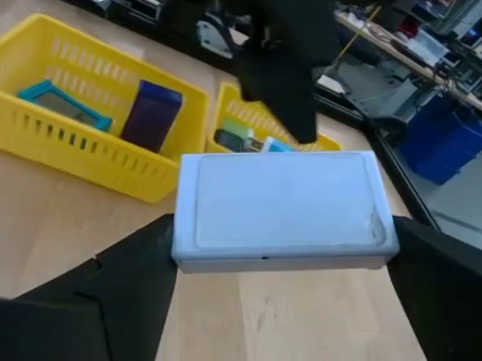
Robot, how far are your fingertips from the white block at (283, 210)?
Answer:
approx. 1.4 cm
